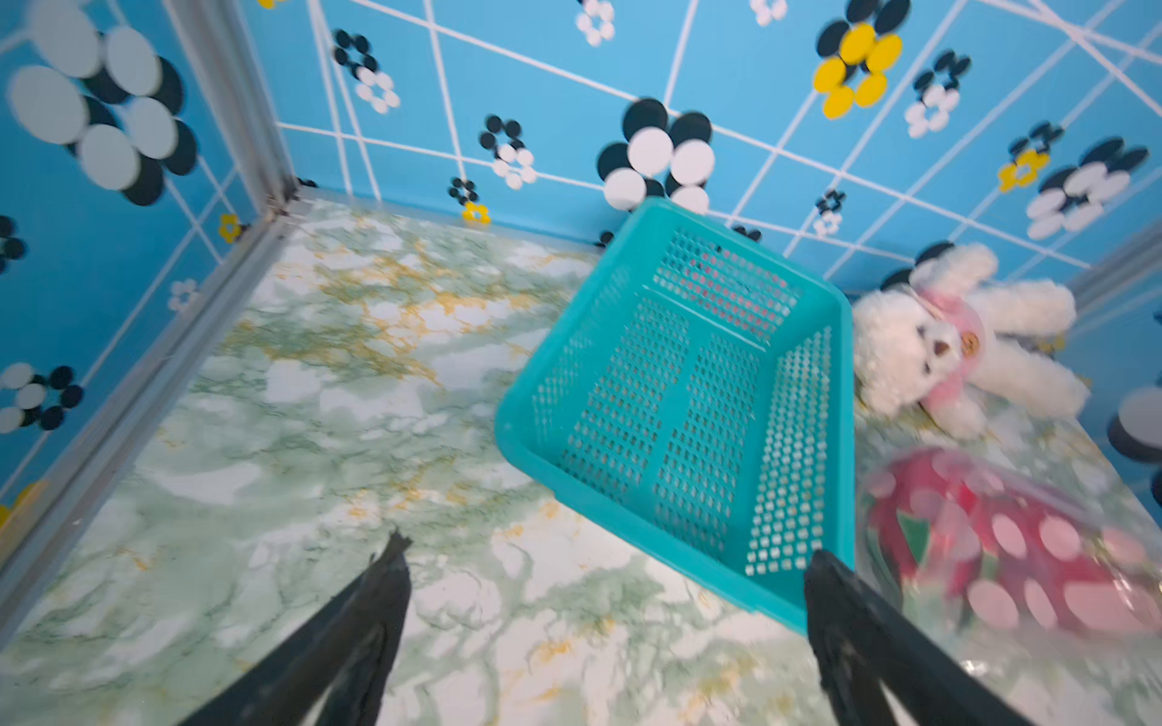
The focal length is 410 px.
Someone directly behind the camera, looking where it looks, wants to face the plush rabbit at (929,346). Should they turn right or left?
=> Right.
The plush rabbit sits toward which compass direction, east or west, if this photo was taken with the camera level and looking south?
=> West.
